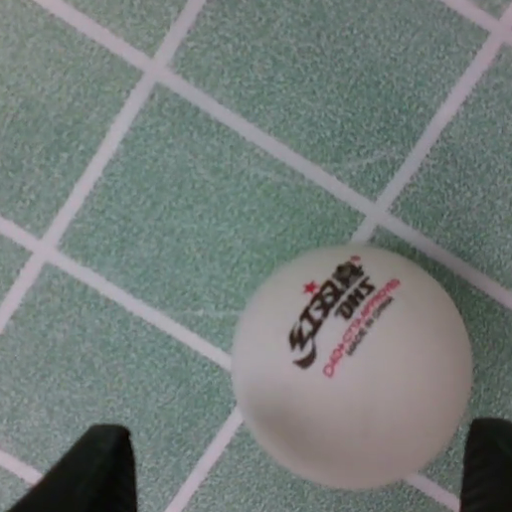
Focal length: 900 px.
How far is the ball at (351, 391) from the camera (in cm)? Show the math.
Physical size: about 4.0 cm
Opposite edges: (351, 245), (351, 489)
Apparent size = 489 - 245 = 244 px
Distance = focal length * physical size / apparent size = 900 * 4.0 / 244 = 14.8 cm
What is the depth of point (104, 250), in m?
0.170
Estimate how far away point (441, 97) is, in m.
0.166
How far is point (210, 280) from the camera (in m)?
0.171
